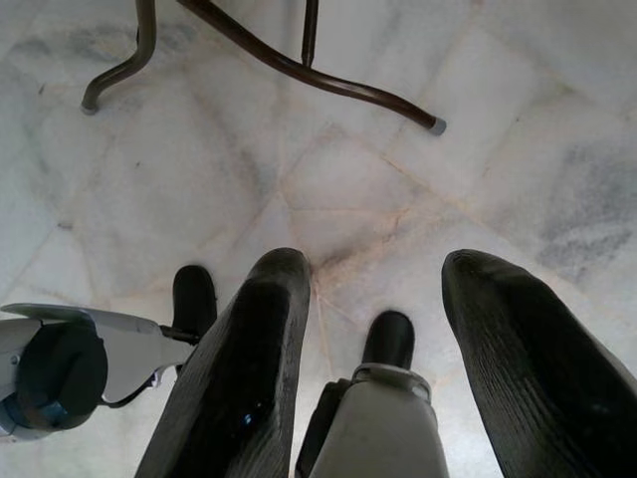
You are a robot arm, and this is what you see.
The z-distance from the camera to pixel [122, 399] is 40.6 centimetres.
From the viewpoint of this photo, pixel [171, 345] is 48.9 centimetres away.
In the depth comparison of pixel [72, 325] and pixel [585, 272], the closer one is pixel [72, 325].
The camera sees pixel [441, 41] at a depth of 66.8 centimetres.
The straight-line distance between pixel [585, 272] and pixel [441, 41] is 43.1 centimetres.
